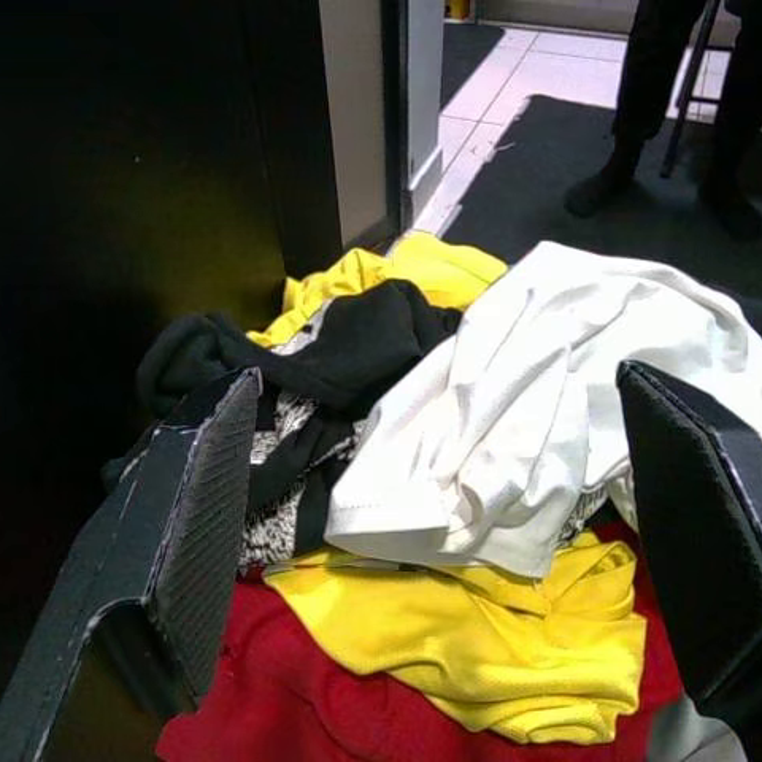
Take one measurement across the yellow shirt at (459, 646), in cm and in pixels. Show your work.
Physical size ≈ 14.7 cm
Opposite edges: (330, 656), (643, 634)
Size in the image = √((643 − 330)² + (656 − 634)²) = 314 px
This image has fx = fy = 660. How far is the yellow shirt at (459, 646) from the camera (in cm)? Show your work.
Distance = focal length × physical size ÷ size in the image = 660 × 14.7 ÷ 314 = 30.9 cm
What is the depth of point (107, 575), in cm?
6.8
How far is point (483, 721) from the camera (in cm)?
27.7
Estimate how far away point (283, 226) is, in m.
0.462
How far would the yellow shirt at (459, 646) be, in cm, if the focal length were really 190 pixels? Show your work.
Distance = focal length × physical size ÷ size in the image = 190 × 14.7 ÷ 314 = 8.9 cm
